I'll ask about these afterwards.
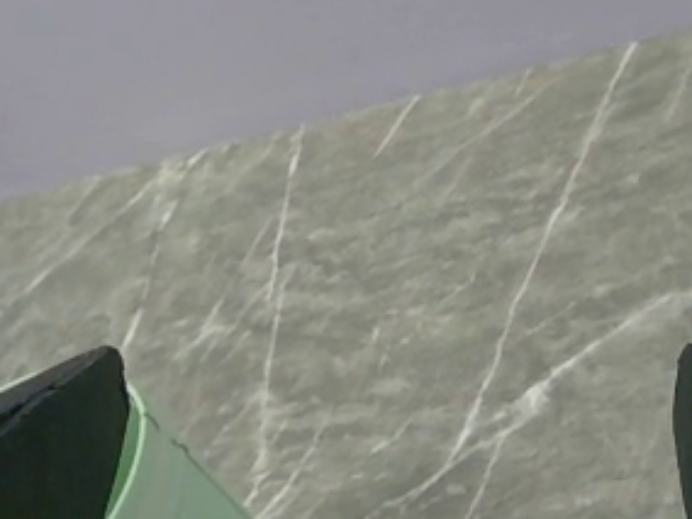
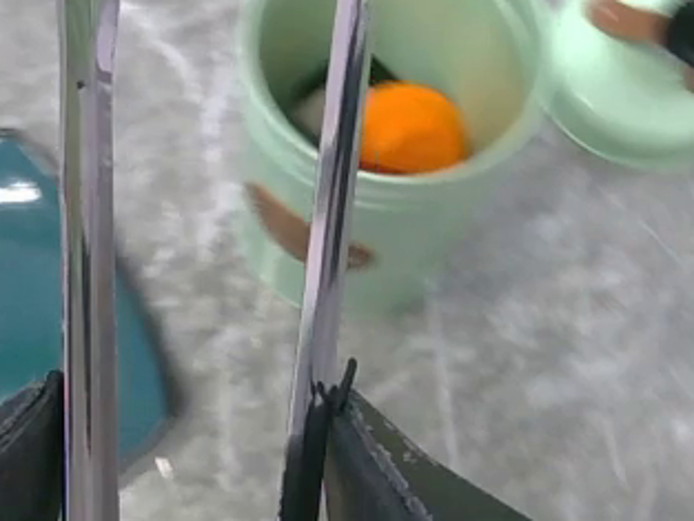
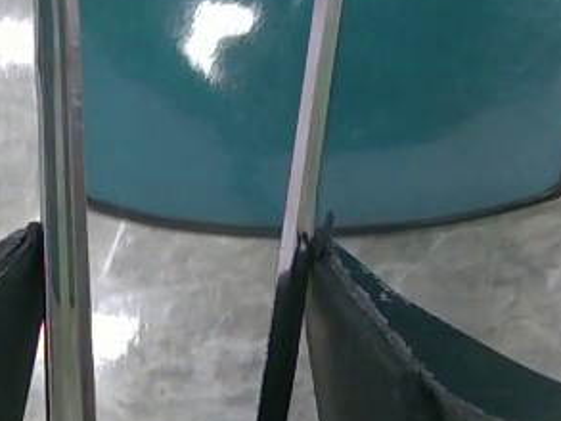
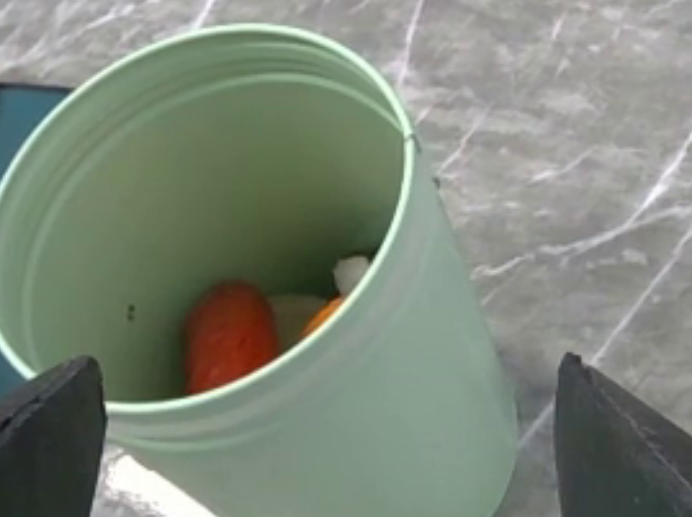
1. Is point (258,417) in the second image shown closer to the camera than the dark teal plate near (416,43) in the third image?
no
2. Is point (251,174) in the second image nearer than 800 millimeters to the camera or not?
yes
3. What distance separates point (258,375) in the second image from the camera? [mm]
about 409 millimeters
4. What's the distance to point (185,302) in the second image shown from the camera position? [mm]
about 416 millimeters
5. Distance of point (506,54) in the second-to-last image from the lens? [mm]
about 260 millimeters
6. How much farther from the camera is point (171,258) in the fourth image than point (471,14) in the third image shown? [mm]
49 millimeters
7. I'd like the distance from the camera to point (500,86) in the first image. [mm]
about 621 millimeters
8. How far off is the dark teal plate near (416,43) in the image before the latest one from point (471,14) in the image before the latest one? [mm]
about 21 millimeters
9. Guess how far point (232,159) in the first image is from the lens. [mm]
about 710 millimeters
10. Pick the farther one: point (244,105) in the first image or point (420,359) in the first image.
point (244,105) in the first image
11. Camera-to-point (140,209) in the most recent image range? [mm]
about 291 millimeters
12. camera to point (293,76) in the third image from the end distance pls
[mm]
about 379 millimeters
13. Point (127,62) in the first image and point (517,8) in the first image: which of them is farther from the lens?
point (127,62) in the first image
